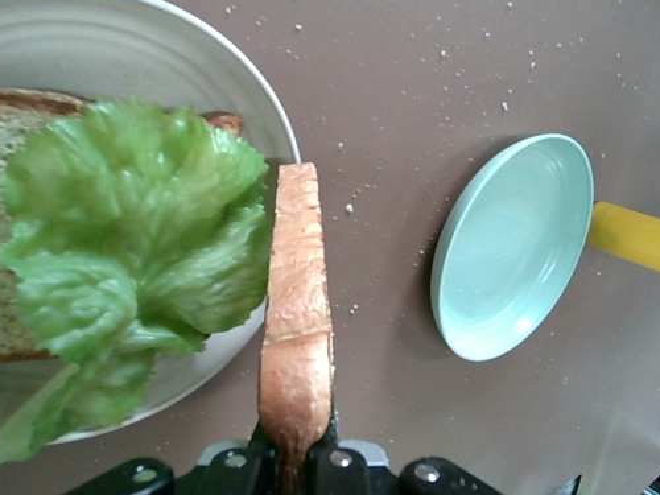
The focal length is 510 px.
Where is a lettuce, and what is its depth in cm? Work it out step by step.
Pixel: (130, 235)
Edges: (119, 423), (143, 103)
Size in the image = √((143 - 119)² + (423 - 103)²) = 321 px
Real size ≈ 12.3 cm
Distance from the camera = focal length · real size / size in the image = 510 · 12.3 / 321 = 19.5 cm
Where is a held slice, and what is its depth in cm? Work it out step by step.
Pixel: (298, 288)
Edges: (262, 348), (332, 351)
Size in the image = √((332 - 262)² + (351 - 348)²) = 70 px
Real size ≈ 1.8 cm
Distance from the camera = focal length · real size / size in the image = 510 · 1.8 / 70 = 13.1 cm
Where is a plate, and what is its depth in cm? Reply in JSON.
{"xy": [104, 31], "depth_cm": 20.4}
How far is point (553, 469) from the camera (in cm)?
73.7
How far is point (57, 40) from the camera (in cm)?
19.7
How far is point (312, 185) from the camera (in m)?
0.198
